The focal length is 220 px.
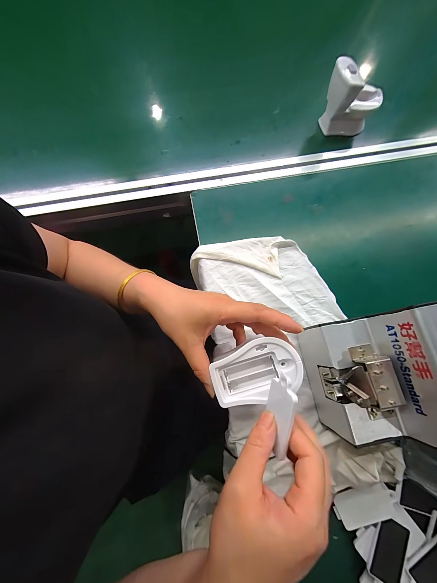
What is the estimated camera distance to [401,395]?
0.700 feet

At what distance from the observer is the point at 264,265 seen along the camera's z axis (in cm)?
34.8

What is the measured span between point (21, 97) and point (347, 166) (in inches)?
37.58

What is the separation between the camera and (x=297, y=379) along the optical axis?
8.19 inches

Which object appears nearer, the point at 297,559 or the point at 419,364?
the point at 297,559

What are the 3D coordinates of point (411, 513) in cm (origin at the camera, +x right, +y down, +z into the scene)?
(22.4, 25.8, 25.2)

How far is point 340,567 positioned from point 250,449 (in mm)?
271

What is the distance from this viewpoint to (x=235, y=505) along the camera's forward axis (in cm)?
15.5

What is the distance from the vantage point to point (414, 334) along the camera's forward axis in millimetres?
197

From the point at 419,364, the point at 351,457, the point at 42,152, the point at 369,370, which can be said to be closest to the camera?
the point at 419,364

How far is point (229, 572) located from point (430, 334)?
9.09 inches

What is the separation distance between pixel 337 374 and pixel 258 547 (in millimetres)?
163

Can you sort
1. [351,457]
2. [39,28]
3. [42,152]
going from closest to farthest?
[351,457], [39,28], [42,152]

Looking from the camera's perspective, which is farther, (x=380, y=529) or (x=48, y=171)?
(x=48, y=171)

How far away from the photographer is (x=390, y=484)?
26.4cm

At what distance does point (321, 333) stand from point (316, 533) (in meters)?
0.23

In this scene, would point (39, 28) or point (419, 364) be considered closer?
point (419, 364)

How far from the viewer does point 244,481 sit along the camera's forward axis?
6.36 inches

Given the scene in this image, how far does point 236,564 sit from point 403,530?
0.795 ft

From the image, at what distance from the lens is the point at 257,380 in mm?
229

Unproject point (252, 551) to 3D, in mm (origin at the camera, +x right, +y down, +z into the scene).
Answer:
(22, 166, 139)

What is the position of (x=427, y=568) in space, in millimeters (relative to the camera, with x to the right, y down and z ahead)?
(223, 294, 231)

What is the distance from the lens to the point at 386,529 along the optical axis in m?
0.25
